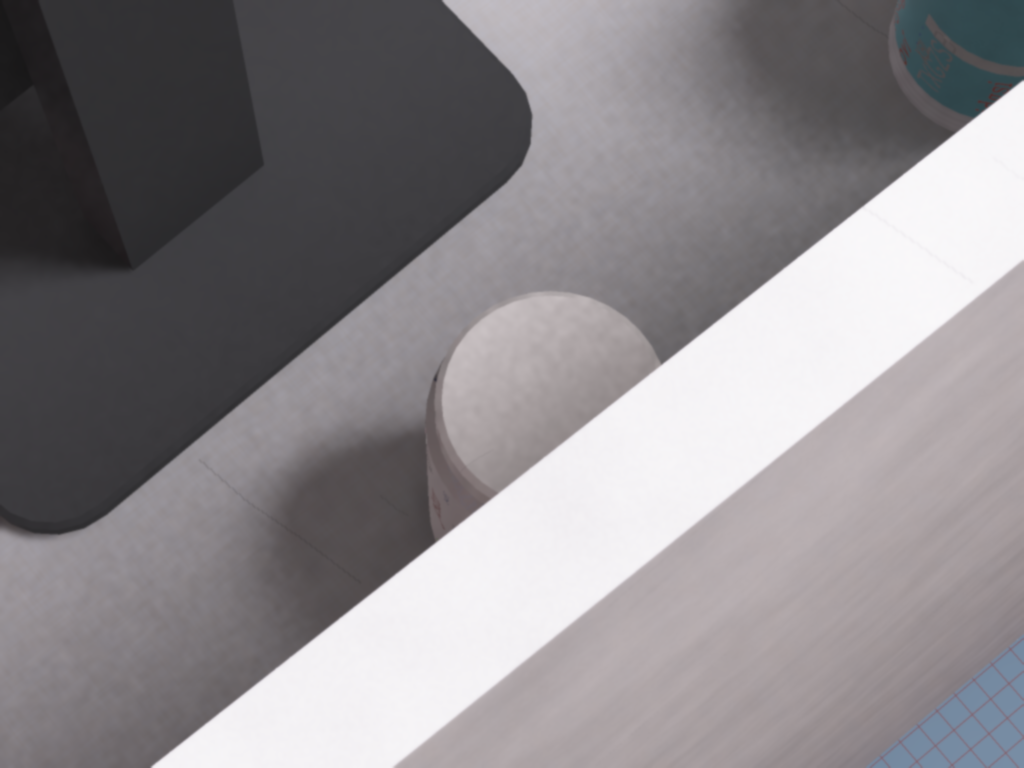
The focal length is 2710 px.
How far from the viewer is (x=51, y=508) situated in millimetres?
847

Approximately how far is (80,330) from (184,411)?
1.70 inches

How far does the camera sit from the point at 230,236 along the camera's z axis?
34.40 inches

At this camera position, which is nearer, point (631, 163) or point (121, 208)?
point (121, 208)

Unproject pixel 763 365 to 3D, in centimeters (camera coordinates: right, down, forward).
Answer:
(3.5, -0.3, 37.6)

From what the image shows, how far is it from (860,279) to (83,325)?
0.519m

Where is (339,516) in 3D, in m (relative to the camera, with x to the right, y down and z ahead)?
(-0.054, 0.042, 0.858)

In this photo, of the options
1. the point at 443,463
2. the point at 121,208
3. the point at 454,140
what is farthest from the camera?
the point at 454,140

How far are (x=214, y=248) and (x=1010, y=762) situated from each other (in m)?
1.040

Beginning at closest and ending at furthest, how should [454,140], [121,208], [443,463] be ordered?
[443,463] → [121,208] → [454,140]

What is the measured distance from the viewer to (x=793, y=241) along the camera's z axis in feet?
2.911

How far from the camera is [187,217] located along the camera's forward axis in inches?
34.16

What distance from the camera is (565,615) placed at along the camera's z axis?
14.37 inches

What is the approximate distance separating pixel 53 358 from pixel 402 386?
0.364 feet

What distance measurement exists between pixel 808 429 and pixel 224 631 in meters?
0.496

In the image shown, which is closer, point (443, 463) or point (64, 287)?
point (443, 463)

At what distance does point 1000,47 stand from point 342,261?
0.218 metres

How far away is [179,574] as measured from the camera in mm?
851

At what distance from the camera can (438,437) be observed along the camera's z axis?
75.1 cm

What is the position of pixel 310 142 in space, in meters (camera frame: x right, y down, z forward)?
(-0.066, -0.079, 0.884)

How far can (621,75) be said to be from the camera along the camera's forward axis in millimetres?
903

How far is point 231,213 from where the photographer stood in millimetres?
876
